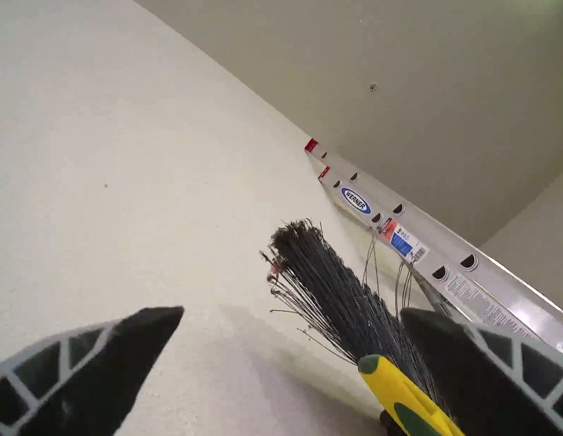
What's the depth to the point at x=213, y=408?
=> Roughly 34 cm.
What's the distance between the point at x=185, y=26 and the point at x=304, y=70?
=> Roughly 70 cm.
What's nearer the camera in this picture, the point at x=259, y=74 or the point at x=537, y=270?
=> The point at x=259, y=74.
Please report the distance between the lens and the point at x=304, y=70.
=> Roughly 199 cm.
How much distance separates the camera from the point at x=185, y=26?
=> Roughly 177 cm.
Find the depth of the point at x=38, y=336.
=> Roughly 27 cm.
